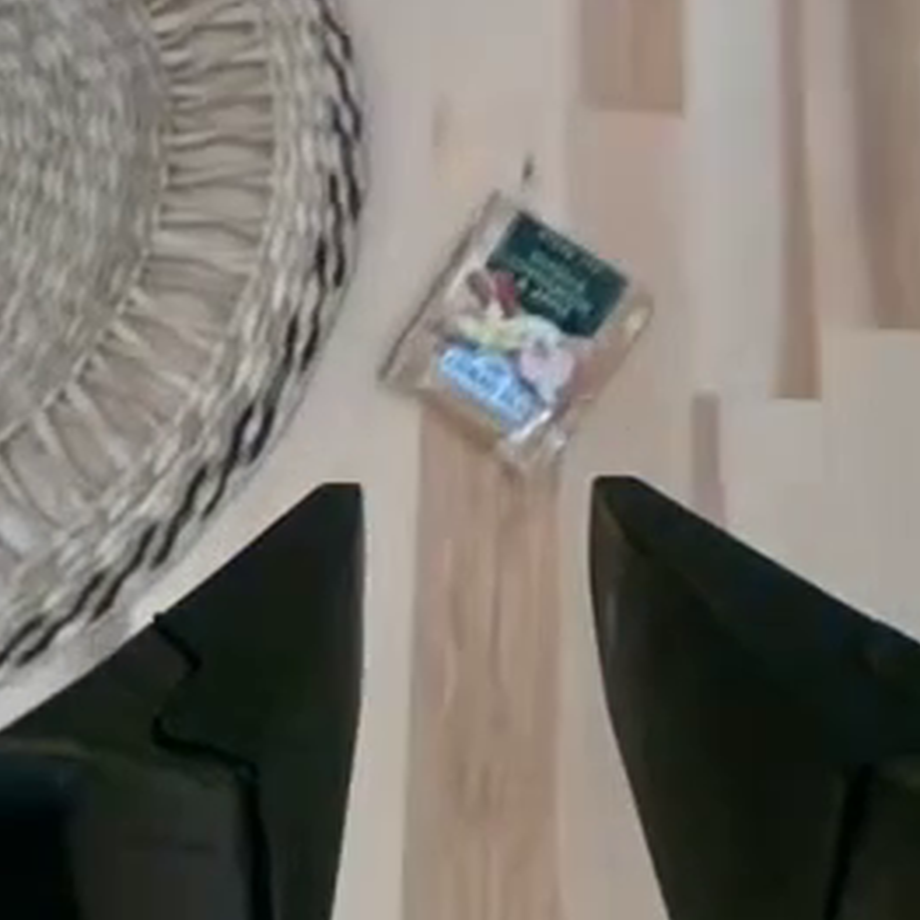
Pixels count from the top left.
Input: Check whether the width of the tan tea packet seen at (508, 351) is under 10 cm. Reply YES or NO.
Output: YES
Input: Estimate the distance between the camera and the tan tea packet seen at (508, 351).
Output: Roughly 37 cm from the viewpoint.
